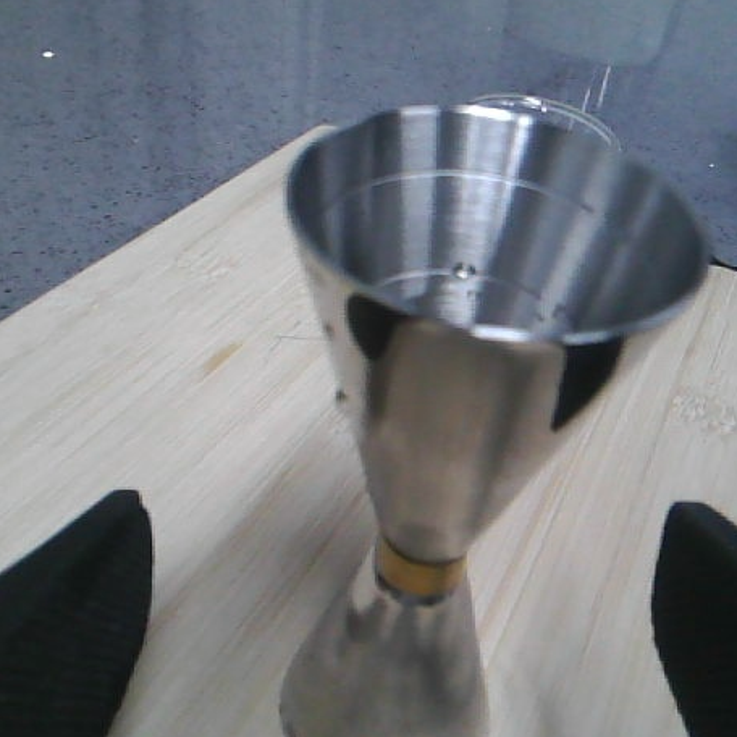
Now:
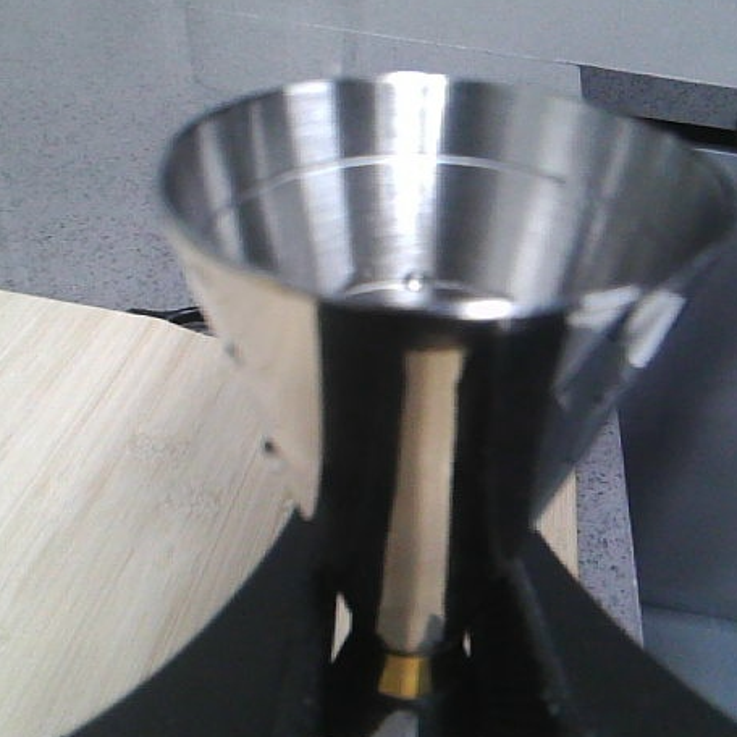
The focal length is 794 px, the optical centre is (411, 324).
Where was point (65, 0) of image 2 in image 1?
out of view
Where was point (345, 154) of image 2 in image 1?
moved
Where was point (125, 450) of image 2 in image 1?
hidden
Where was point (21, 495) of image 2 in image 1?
hidden
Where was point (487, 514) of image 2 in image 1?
on the gripper
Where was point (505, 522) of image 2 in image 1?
on the gripper
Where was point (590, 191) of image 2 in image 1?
moved
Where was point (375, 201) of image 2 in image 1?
moved
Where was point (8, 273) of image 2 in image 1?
hidden
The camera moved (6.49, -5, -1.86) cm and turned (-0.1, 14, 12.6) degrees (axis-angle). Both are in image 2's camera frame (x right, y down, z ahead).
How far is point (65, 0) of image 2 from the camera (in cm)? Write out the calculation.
In image 1: out of view, so can't triangulate
Depth by eye ≈ 70.4 cm
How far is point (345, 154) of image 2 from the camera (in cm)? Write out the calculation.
In image 1: it moved, so can't triangulate
Depth by eye ≈ 10.9 cm
